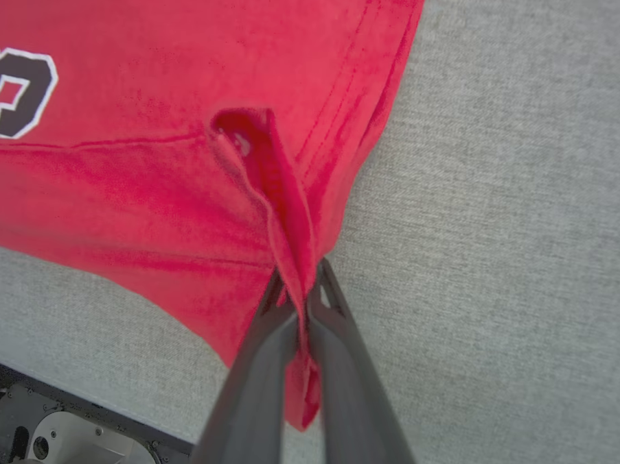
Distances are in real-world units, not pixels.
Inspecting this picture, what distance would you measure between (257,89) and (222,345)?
0.364 ft

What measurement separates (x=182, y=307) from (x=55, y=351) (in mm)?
83

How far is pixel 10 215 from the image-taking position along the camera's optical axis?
0.503 feet

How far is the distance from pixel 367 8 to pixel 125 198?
0.13 meters

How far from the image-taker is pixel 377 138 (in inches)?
5.20

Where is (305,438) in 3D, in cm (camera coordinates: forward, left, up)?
(14.3, 0.2, -8.9)

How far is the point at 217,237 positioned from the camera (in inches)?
5.59

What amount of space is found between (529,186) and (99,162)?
174 mm

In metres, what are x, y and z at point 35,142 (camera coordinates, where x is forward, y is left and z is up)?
(0.143, 0.125, 0.041)

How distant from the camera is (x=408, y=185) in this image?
135 millimetres

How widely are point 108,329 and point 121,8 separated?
152mm

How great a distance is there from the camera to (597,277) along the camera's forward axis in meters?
0.13

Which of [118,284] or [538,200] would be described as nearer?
[538,200]

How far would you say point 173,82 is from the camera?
0.14 m

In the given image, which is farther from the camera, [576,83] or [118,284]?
[118,284]

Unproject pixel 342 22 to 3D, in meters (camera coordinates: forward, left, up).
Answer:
(0.135, -0.013, 0.084)

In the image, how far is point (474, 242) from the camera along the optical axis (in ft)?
0.43

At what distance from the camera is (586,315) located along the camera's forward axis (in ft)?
0.42

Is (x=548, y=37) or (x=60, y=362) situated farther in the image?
(x=60, y=362)

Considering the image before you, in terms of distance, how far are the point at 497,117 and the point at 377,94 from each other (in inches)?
1.81

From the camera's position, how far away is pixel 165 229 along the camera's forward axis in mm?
144
